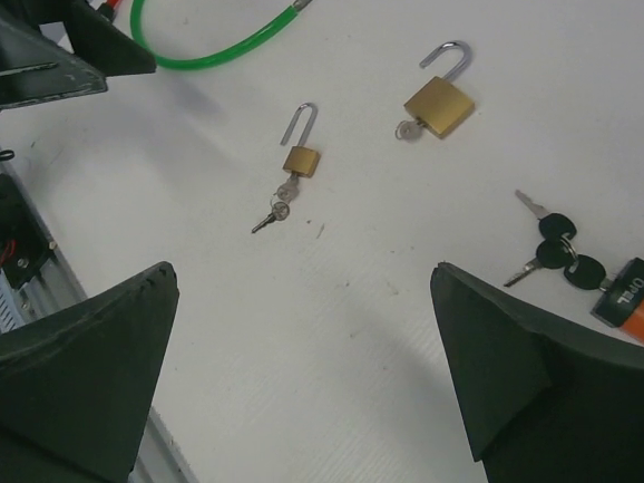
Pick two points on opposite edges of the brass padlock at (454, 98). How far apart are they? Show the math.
Real size: about 4.8 cm
Edges: (423, 87), (473, 106)
Size in the image = sqrt((473 - 423)^2 + (106 - 87)^2) = 53 px
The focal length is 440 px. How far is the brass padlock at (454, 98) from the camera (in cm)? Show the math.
Depth = focal length * real size / size in the image = 440 * 4.8 / 53 = 39.8 cm
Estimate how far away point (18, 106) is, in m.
0.316
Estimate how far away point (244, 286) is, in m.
0.415
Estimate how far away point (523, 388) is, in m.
0.088
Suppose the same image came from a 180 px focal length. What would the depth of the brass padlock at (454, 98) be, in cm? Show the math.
Depth = focal length * real size / size in the image = 180 * 4.8 / 53 = 16.3 cm
